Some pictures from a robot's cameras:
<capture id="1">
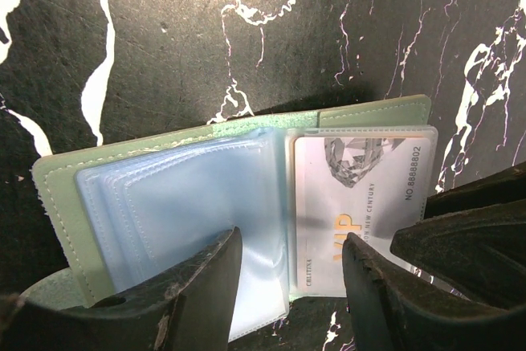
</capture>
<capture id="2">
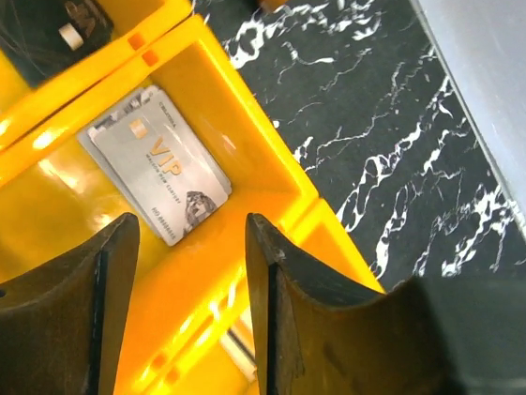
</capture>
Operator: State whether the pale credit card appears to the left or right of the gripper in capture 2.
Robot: left
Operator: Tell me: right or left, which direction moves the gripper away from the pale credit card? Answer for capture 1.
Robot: left
